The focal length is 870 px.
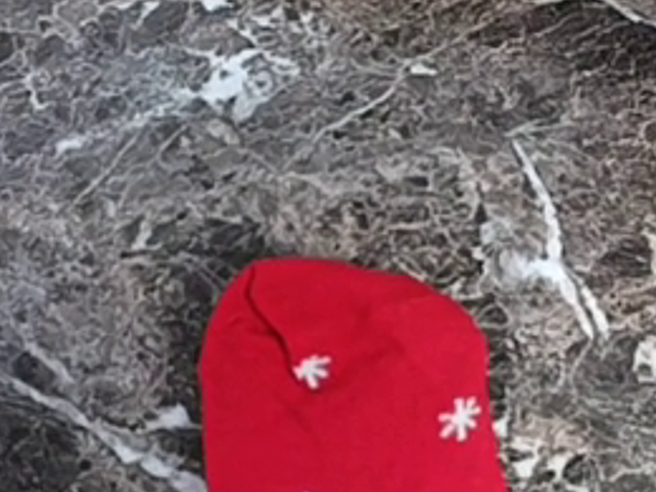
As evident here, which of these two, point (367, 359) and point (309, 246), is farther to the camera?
point (309, 246)

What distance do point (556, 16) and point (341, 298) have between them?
151mm

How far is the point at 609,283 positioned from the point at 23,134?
0.19m

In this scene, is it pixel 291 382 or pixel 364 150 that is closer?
pixel 291 382

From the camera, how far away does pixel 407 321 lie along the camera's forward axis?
0.23 meters

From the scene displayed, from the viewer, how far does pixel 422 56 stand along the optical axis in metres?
0.29

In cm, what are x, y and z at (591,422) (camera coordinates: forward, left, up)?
(24.2, -7.7, -5.2)

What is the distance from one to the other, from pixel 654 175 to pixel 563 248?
1.89 inches

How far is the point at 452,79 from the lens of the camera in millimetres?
290

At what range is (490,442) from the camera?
0.738 ft

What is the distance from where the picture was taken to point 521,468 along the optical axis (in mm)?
235

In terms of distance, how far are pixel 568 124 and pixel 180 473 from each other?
17.1cm

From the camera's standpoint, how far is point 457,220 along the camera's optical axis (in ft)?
0.87

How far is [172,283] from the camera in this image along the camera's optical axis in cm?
24.7

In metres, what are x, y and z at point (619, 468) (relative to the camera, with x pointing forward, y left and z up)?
(0.237, -0.085, -0.065)

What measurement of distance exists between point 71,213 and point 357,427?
0.349 ft

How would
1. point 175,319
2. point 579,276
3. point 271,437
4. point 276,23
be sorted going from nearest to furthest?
point 271,437 < point 175,319 < point 579,276 < point 276,23

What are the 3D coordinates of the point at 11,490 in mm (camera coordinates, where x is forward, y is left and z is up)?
(217, 85, -66)

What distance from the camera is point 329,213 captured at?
263 mm

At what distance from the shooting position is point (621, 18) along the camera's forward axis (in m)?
0.31

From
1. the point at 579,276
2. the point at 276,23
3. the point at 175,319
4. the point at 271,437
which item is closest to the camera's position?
the point at 271,437

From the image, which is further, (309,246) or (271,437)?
(309,246)

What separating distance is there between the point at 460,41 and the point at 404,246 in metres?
0.08
